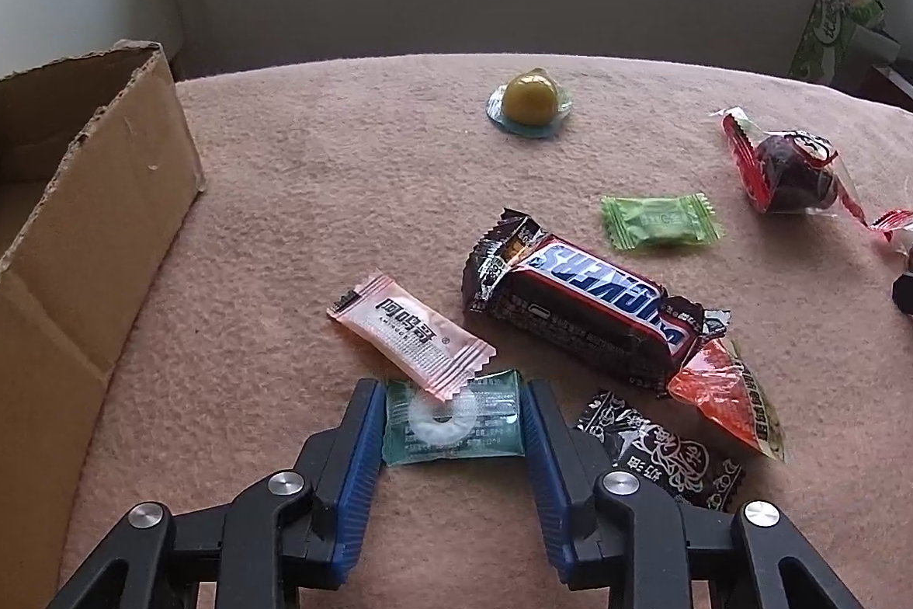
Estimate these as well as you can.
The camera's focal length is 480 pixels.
If the image were flipped horizontally, which would be further left, the green candy at (663, 219) or the teal mint packet at (473, 426)?
Answer:
the green candy
To move the view from the teal mint packet at (473, 426) over to the green candy at (663, 219), should the frame pan left or right?
Answer:
right
With y pointing up, when moving the mouse from the teal mint packet at (473, 426) to the green candy at (663, 219), is the vertical offset positive or negative?
Answer:
positive
Taking image rows numbered from the top, is the row of the teal mint packet at (473, 426) minus the row of the green candy at (663, 219) negative or positive?
Answer:
positive
